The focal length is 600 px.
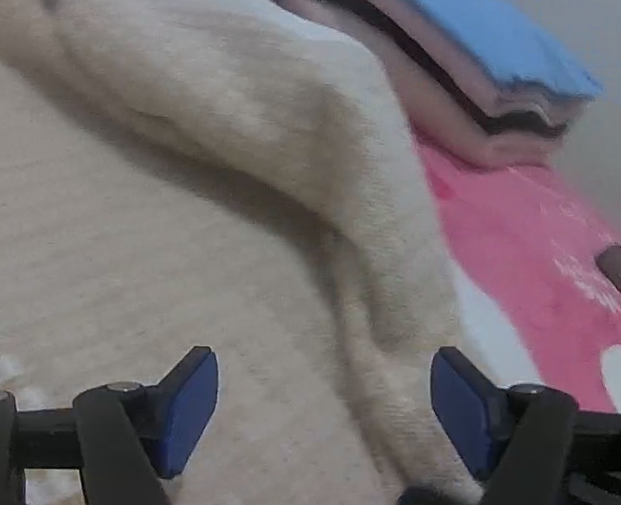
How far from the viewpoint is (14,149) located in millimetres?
260

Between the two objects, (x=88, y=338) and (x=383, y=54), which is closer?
(x=88, y=338)

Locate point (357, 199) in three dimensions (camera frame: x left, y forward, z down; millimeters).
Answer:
(-24, 301, -27)

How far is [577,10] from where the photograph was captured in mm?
1183

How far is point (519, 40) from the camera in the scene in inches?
20.17

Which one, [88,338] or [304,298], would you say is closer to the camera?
[88,338]

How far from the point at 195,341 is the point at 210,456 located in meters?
0.052

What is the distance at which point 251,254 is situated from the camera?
0.288 metres

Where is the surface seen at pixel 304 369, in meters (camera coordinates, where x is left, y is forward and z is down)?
(0.003, 0.250, 0.050)

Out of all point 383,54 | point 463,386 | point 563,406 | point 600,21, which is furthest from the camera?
point 600,21

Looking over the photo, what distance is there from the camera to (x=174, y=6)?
1.171 feet

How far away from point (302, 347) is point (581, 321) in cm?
25.6

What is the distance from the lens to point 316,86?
12.17 inches

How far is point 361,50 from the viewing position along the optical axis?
33.8cm

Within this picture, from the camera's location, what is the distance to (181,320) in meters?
0.238

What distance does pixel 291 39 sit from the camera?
0.331 meters

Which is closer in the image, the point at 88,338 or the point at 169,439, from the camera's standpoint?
the point at 169,439

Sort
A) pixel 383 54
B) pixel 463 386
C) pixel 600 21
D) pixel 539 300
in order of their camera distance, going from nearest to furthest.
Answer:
pixel 463 386 → pixel 539 300 → pixel 383 54 → pixel 600 21

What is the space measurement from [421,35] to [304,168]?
25.3cm

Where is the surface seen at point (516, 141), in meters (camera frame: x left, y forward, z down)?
(-0.193, 0.526, -0.102)

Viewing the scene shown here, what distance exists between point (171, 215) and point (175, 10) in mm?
155

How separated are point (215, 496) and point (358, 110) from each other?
0.678ft

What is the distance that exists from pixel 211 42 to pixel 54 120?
0.333 feet
